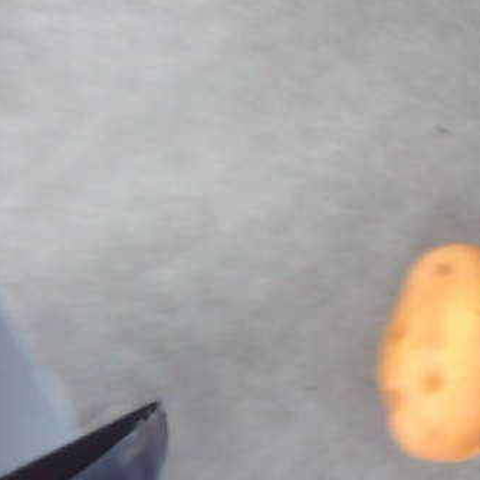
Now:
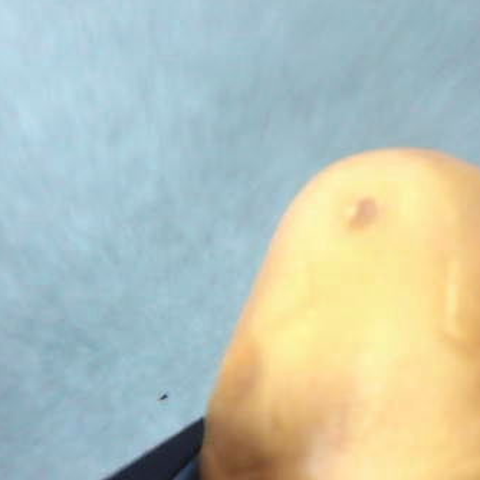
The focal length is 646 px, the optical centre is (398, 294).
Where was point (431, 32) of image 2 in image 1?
[470, 158]
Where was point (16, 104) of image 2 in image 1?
[221, 213]
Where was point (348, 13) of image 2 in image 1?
[420, 150]
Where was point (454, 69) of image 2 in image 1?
out of view
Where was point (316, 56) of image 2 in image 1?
[401, 176]
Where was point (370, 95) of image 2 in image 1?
[434, 197]
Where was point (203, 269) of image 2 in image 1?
[334, 307]
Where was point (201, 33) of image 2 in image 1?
[332, 166]
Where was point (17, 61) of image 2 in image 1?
[222, 187]
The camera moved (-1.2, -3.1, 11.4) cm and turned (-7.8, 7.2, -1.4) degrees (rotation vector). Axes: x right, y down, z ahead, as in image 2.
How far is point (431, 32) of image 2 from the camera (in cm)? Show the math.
Same point in image 1: (470, 158)
Lens distortion: small
Corrected for the turn = (470, 158) rotated by (7.8, -7.2, 1.4) degrees = (394, 65)
Disparity in x = 394 - 431 = -37 px
Pixels from centre = 394 - 398 = -4 px
Depth = (focal length · move right - pixels from centre · move ahead) / disparity = (646 · (-1.2) - (-4) · 11.4) / (-37) = (-775.2 - (-45.6)) / (-37) = -729.6 / (-37) = 19.7 cm
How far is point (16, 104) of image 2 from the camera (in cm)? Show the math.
Same point in image 1: (221, 213)
Lens distortion: small
Corrected for the turn = (221, 213) rotated by (7.8, -7.2, 1.4) degrees = (127, 110)
Disparity in x = 127 - 16 = 111 px
Pixels from centre = 127 - 398 = -271 px
Depth = (focal length · move right - pixels from centre · move ahead) / disparity = (646 · (-1.2) - (-271) · 11.4) / 111 = (-775.2 - (-3089.4)) / 111 = 2314.2 / 111 = 20.8 cm
